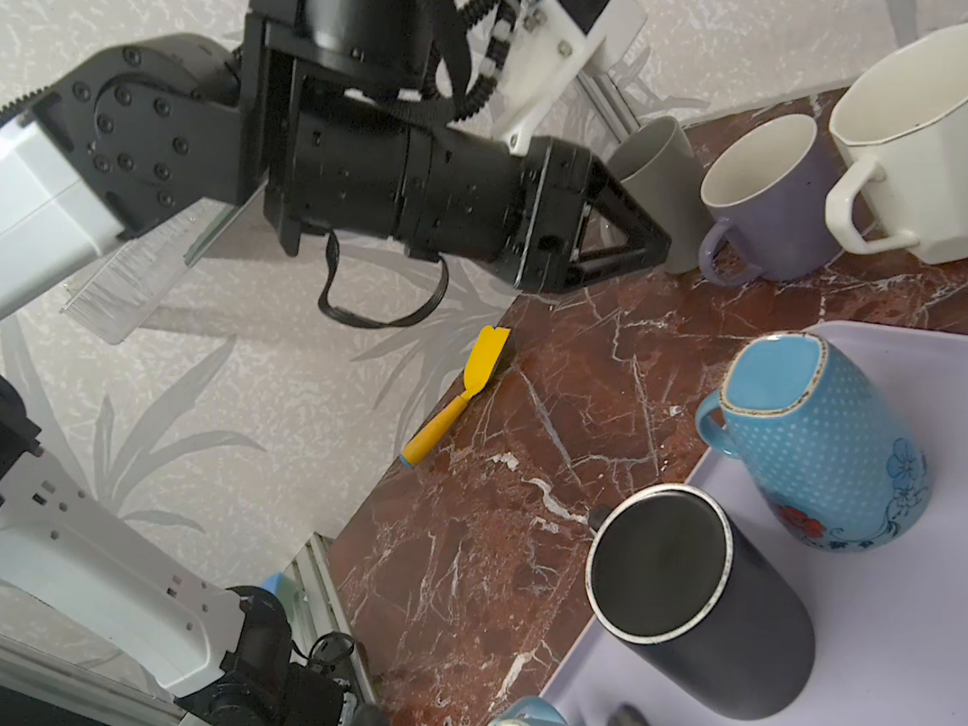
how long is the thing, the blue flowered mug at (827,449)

~120 mm.

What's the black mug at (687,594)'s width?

~72 mm.

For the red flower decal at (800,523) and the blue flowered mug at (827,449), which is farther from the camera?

The red flower decal.

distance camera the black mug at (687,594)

~260 mm.

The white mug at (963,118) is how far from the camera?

~301 mm.

